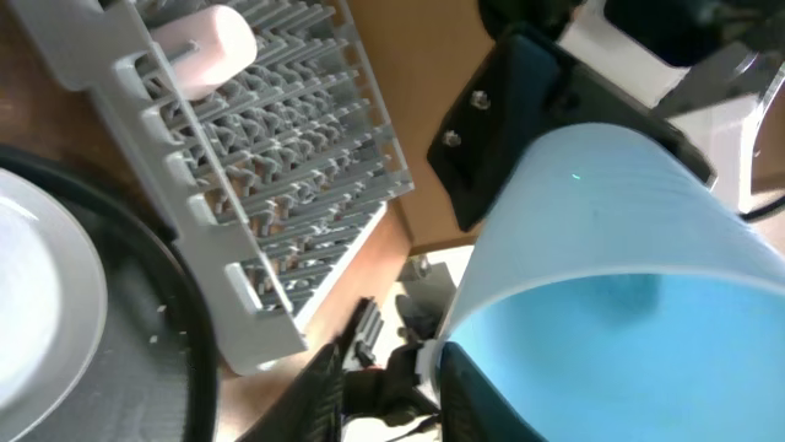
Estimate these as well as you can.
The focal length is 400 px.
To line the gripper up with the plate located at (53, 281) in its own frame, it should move 25 centimetres to the left and 10 centimetres down.
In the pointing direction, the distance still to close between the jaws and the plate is 17 centimetres.
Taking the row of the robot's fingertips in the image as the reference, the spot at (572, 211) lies above it.
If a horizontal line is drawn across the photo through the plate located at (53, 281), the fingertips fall below it.
